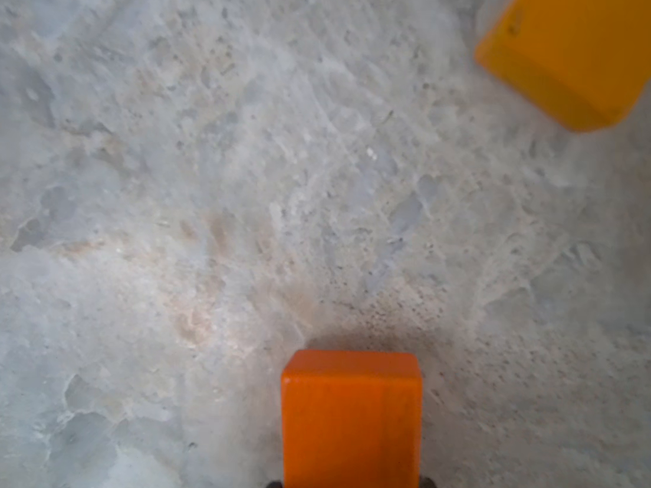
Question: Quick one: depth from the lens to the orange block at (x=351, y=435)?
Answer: 78 millimetres.

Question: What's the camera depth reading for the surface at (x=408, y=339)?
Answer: 96 millimetres.

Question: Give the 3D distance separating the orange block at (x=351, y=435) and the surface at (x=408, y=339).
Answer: 28 millimetres.

